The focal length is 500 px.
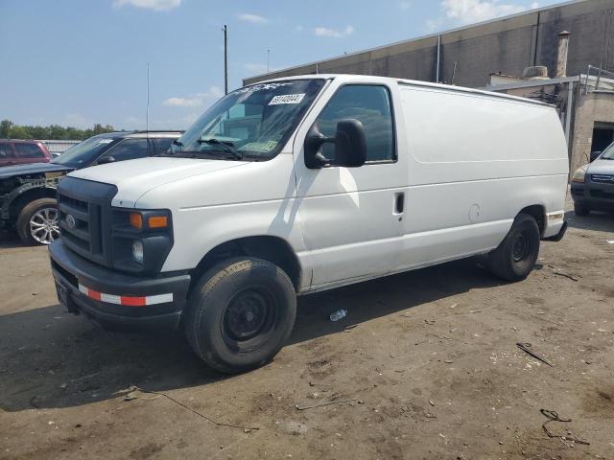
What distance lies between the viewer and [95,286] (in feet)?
11.0

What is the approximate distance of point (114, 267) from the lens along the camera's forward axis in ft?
11.0

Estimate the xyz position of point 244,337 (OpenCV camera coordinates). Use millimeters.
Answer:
(-471, 809, 3766)

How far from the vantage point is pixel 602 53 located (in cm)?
2666

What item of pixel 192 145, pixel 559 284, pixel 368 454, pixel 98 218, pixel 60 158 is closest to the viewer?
pixel 368 454

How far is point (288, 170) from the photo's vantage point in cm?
376

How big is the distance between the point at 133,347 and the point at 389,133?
2.88 metres

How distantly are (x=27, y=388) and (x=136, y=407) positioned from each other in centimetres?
92

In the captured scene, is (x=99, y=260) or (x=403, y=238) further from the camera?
(x=403, y=238)

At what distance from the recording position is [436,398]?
3443mm

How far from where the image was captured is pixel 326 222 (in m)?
4.02

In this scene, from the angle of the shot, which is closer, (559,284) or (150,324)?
(150,324)

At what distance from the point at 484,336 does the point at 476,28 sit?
3318 cm

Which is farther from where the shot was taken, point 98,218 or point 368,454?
point 98,218

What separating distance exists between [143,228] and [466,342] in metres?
2.87

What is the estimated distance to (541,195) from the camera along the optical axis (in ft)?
20.0

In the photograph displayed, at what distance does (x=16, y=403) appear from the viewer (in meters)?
3.39

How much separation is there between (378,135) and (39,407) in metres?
3.29

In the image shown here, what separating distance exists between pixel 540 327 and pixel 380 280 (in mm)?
2003

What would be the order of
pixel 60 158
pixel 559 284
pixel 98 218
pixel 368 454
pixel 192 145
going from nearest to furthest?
pixel 368 454, pixel 98 218, pixel 192 145, pixel 559 284, pixel 60 158

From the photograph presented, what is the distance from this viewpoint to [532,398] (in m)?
3.44

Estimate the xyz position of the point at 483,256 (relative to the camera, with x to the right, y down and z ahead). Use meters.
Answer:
(2.16, 0.32, 6.16)

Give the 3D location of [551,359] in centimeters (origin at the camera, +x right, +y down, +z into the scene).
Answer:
(197, 105, 404)
